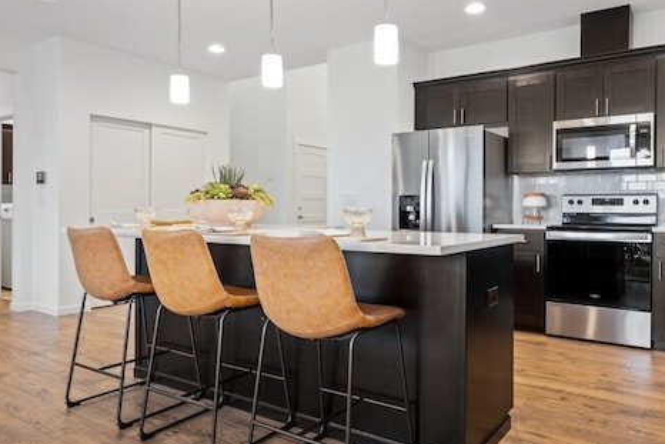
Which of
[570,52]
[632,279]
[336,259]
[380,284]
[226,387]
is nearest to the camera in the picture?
[336,259]

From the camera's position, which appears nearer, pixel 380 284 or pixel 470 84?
pixel 380 284

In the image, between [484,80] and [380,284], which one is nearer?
[380,284]

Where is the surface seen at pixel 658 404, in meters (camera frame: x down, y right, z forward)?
(0.99, 1.78, 2.77)

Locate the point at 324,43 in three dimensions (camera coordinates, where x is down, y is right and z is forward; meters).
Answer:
(-1.86, -0.07, 5.48)

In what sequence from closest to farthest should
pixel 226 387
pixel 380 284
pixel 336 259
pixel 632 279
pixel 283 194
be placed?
pixel 336 259 < pixel 380 284 < pixel 226 387 < pixel 632 279 < pixel 283 194

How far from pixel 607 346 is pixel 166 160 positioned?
16.8ft

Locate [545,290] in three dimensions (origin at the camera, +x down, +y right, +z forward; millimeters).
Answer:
(578, 1804, 4342)

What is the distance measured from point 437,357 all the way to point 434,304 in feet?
0.71

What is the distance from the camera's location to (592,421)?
2.56m

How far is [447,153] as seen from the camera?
4701 mm

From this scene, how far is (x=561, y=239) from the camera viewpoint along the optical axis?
4.22m

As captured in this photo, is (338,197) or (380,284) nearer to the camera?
(380,284)

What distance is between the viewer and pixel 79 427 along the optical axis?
263 cm

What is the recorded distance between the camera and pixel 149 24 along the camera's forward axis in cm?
507

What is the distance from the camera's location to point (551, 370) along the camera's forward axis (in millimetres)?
3410

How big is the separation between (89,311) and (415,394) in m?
4.39

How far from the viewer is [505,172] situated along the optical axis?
16.0 ft

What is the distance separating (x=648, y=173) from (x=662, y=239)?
0.81 meters

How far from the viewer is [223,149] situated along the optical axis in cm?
711

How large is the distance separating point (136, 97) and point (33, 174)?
1.35m

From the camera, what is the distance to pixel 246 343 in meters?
2.84

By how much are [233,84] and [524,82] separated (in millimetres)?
5063
